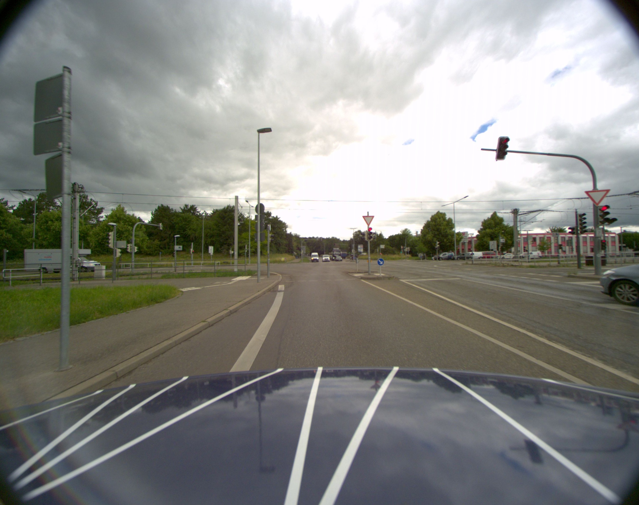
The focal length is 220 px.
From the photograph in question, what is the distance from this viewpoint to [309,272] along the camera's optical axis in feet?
70.5

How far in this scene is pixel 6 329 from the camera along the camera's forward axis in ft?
15.2

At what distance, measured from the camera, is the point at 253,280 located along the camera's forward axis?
1469 centimetres

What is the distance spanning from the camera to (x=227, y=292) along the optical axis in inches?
380

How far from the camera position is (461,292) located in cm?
853

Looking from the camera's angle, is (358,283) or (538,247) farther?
(538,247)

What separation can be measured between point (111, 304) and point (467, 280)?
14481 mm

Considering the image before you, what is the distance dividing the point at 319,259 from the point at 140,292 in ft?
172

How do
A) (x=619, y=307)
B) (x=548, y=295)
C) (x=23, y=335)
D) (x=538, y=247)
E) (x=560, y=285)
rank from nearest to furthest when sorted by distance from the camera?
1. (x=23, y=335)
2. (x=619, y=307)
3. (x=548, y=295)
4. (x=560, y=285)
5. (x=538, y=247)

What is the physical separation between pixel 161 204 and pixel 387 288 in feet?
271

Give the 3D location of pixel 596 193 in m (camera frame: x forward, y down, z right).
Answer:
(10.17, -2.79, 12.53)

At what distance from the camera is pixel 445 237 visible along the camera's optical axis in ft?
188

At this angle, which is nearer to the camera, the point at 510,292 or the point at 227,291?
the point at 510,292

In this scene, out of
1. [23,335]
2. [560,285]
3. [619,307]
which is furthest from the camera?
[560,285]

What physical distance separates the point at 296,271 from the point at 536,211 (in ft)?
113

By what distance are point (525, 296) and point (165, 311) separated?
37.6ft

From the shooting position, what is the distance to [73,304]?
603 cm

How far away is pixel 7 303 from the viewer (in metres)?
6.71

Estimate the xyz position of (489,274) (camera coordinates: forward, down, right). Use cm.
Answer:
(1421, 122, 1070)

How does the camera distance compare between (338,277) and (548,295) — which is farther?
(338,277)

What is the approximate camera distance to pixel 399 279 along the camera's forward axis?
12.7 meters

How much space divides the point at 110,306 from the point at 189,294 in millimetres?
3356

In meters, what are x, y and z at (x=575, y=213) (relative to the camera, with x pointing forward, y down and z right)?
(15.19, -2.79, 17.27)
